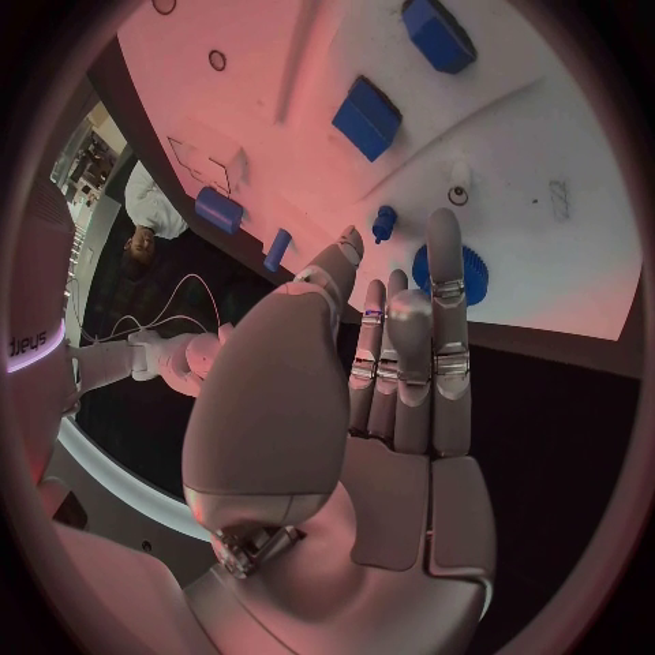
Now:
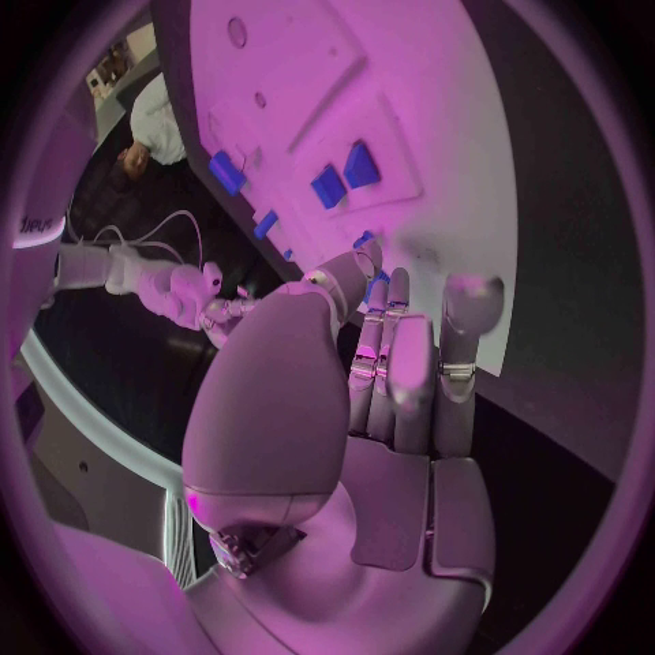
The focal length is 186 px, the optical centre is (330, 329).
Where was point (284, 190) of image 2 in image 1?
[289, 192]
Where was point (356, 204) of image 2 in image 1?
[422, 135]
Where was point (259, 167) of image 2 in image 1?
[250, 179]
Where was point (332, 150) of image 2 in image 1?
[356, 47]
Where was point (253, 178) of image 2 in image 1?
[247, 200]
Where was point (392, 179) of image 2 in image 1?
[495, 50]
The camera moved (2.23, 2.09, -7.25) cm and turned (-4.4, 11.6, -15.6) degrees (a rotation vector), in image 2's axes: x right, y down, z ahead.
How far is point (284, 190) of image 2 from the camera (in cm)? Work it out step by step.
In image 1: (289, 192)
Lens distortion: too large to triangulate
Depth ≈ 20.3 cm
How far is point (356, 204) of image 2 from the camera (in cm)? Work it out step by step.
In image 1: (422, 135)
Lens distortion: too large to triangulate
Depth ≈ 13.1 cm
